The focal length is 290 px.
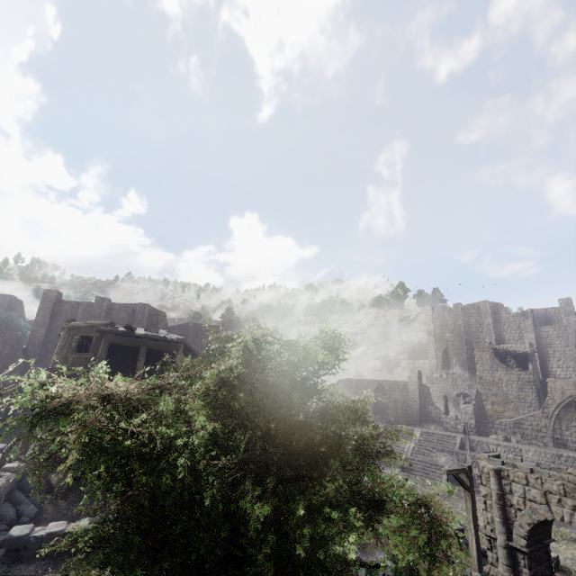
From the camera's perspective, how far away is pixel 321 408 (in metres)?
6.76

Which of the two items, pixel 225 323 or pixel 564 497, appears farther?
pixel 225 323

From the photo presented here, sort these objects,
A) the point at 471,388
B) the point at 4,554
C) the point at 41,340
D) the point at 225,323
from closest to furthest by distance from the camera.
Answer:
the point at 4,554 → the point at 41,340 → the point at 225,323 → the point at 471,388

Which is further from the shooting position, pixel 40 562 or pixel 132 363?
pixel 132 363

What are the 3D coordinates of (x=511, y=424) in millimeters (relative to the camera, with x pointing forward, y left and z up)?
(28031, -21768, -13271)

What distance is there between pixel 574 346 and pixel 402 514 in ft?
176

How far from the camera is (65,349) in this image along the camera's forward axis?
56.2ft

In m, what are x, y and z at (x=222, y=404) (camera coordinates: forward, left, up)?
(5.52, 1.25, -2.23)

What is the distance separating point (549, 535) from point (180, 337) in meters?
22.1

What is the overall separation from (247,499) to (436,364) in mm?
56539

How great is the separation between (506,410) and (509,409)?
48 centimetres

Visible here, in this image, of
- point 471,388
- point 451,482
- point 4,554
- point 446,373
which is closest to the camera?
point 4,554

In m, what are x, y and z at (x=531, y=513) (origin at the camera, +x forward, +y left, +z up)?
(11.62, -9.83, -9.10)

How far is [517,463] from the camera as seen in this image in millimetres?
12734

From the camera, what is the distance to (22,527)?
11.2m

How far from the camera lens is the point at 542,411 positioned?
87.8ft

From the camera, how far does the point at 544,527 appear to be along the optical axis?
12.2m

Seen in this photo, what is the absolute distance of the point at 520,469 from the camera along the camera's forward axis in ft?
40.6

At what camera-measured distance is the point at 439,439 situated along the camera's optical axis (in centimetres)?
2825

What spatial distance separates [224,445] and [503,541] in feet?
46.6

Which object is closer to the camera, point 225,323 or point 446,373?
point 225,323

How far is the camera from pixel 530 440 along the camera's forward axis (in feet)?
87.9

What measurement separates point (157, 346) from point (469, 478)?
1820 centimetres
